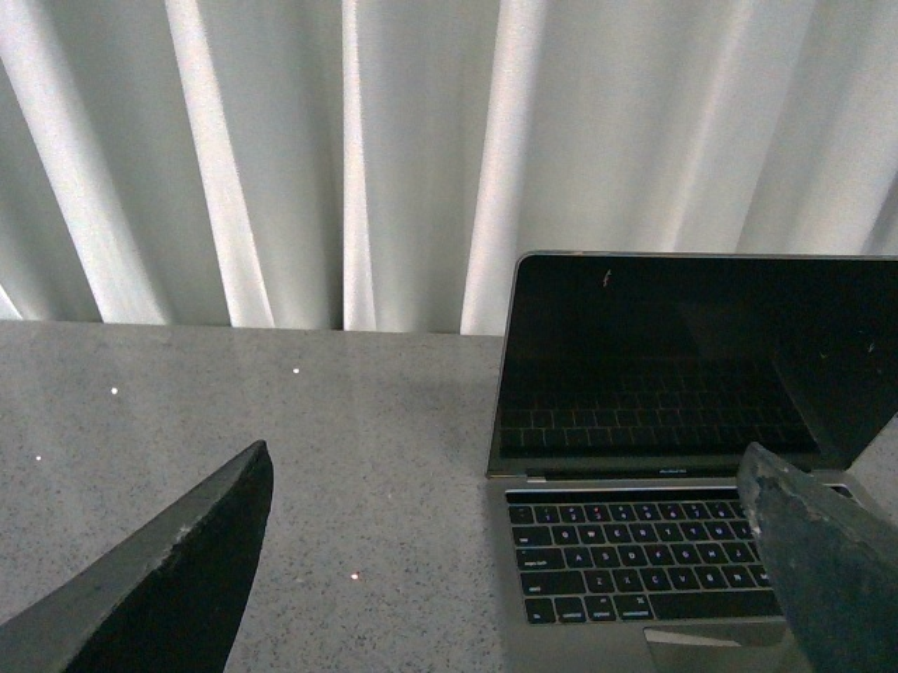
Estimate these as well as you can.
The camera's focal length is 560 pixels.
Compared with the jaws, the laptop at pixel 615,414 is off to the right.
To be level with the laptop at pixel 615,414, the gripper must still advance 9.3 inches.
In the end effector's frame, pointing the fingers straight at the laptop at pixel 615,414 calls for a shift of 4.3 inches to the right and 6.6 inches down.
